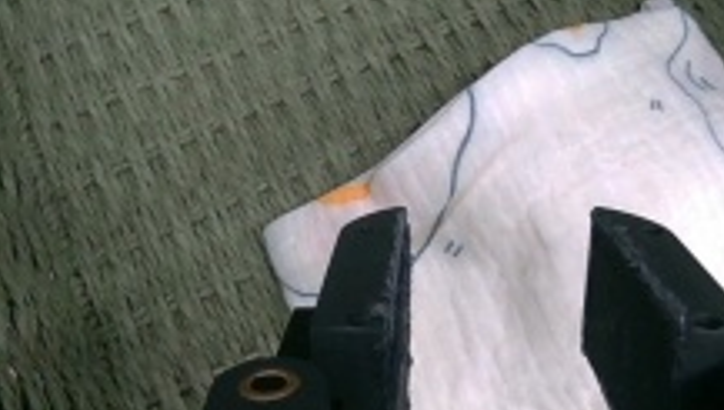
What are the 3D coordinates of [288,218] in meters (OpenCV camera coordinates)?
(-0.021, 0.004, 0.215)

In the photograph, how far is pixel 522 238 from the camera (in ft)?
0.62

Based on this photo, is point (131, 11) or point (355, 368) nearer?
point (355, 368)

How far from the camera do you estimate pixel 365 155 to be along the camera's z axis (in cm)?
23.4

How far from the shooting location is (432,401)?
0.19 metres

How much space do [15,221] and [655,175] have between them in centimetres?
17.6

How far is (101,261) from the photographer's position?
233 mm

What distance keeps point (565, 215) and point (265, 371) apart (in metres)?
0.13

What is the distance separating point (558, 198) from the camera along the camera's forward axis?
18.7cm

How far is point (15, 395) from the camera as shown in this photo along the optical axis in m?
0.17

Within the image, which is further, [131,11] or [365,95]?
[131,11]

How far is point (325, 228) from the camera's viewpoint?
208 mm

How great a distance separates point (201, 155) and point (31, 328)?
77mm

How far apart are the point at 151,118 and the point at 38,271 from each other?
0.207ft

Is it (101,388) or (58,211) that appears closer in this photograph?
(101,388)

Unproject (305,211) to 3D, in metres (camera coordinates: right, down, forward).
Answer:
(-0.016, 0.002, 0.212)

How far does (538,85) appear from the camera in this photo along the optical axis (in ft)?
0.64
